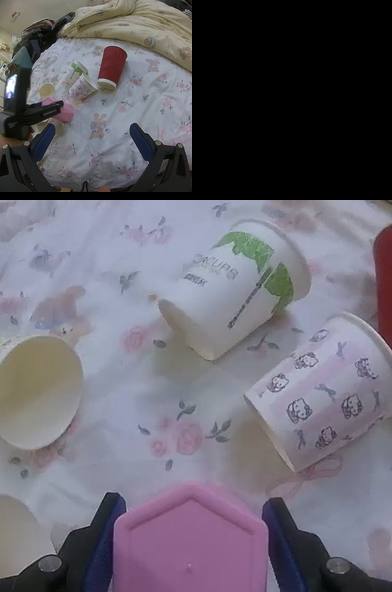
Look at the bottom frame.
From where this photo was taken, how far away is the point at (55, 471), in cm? 18.7
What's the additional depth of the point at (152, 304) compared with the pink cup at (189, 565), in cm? 15.6
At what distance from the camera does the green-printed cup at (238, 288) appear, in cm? 17.4
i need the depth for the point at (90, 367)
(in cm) 21.5
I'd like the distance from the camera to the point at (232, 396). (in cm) 20.3
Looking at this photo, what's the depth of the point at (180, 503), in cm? 8.9
